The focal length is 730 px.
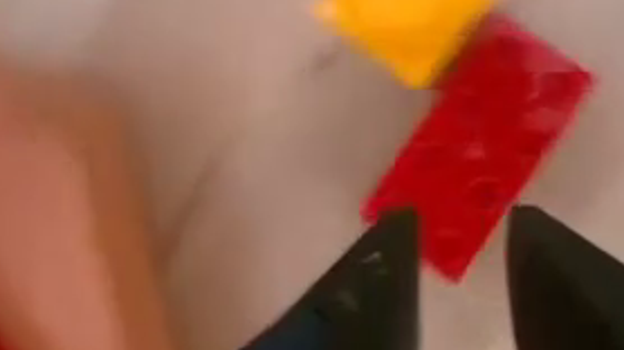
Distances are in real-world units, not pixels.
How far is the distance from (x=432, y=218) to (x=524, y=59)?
0.043 metres

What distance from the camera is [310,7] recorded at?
19.6cm

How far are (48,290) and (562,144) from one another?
14.7cm

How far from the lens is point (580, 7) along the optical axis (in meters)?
0.182

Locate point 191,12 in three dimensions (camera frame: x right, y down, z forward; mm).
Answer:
(-32, -45, 202)

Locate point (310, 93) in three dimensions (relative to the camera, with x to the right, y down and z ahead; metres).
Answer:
(0.000, -0.022, 0.198)

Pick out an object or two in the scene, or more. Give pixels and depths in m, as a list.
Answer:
- red block (474, 140): 0.166 m

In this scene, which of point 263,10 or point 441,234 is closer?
point 441,234

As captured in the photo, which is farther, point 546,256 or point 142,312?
point 142,312

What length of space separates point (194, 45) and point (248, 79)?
1.8cm

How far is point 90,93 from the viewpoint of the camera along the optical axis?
21.0 centimetres

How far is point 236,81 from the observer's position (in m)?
0.202

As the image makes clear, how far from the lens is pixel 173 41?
0.204m

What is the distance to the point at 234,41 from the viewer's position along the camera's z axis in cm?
20.1

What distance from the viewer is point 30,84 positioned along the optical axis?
0.671ft

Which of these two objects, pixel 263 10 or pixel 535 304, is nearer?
pixel 535 304

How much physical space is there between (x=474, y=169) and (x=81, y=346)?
0.402ft

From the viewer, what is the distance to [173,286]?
0.697 feet
